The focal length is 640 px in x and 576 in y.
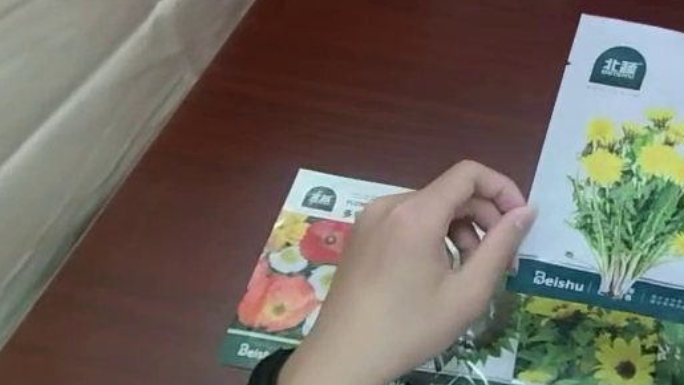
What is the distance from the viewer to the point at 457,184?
11.99 inches

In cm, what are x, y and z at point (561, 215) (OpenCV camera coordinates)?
(11.2, 1.5, 32.5)

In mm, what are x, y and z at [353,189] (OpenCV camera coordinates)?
(10, -2, 562)

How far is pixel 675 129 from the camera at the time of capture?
0.286 metres

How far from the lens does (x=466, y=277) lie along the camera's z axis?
0.301 m

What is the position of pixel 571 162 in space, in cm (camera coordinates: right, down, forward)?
(11.3, -1.5, 31.0)

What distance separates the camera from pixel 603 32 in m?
0.271

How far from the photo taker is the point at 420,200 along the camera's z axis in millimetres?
297

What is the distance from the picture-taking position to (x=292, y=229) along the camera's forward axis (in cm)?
54.8

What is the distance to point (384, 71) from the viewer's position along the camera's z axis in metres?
0.624

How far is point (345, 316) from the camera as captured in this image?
30.6cm

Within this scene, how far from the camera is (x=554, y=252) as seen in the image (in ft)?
1.098
